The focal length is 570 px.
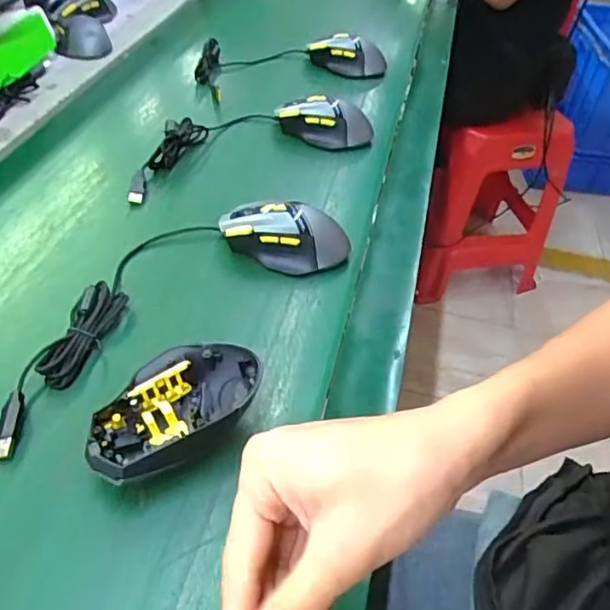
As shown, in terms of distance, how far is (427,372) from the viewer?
137.8 cm

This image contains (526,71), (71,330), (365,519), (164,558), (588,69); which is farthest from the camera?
(588,69)

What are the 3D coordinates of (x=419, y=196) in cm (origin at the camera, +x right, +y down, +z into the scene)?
(12.1, -11.5, 60.5)

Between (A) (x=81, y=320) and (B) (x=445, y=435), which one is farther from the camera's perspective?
(A) (x=81, y=320)

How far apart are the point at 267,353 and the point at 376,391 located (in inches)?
3.53

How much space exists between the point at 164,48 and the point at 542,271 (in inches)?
47.08

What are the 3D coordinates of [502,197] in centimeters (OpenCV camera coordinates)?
(57.1, -31.2, 165.3)

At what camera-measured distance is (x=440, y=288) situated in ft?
4.96

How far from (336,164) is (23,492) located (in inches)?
17.90

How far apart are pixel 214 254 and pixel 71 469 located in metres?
0.23

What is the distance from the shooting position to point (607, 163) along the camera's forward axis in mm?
1849

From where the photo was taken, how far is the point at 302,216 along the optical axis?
514 mm

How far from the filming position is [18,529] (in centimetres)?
34.8

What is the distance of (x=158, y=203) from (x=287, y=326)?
0.672 ft

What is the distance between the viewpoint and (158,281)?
1.635ft

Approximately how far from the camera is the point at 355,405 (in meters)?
0.43

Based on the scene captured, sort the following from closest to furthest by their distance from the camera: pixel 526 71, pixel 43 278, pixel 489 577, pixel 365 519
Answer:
pixel 365 519
pixel 489 577
pixel 43 278
pixel 526 71

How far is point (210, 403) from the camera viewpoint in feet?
1.29

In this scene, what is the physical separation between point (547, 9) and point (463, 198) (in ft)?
1.38

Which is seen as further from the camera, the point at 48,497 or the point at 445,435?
the point at 48,497

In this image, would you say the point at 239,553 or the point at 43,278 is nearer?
the point at 239,553

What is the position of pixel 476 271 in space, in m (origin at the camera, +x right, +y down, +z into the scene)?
(0.471, -0.092, 1.565)

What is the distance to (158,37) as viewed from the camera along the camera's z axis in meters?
1.05
